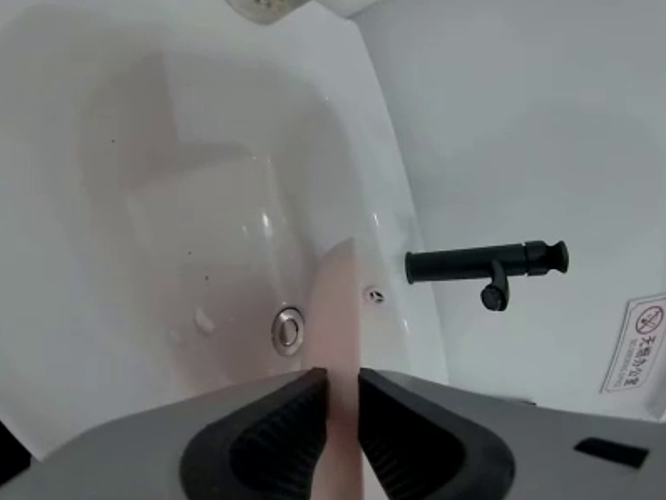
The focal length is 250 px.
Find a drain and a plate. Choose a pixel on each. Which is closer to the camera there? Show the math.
Drain: pixel (288, 326), depth: about 30.1 cm
Plate: pixel (342, 407), depth: about 9.9 cm
Comparison: 9.9 < 30.1
Closer: plate
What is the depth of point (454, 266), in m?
0.306
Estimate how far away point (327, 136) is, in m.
0.249
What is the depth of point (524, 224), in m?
0.335
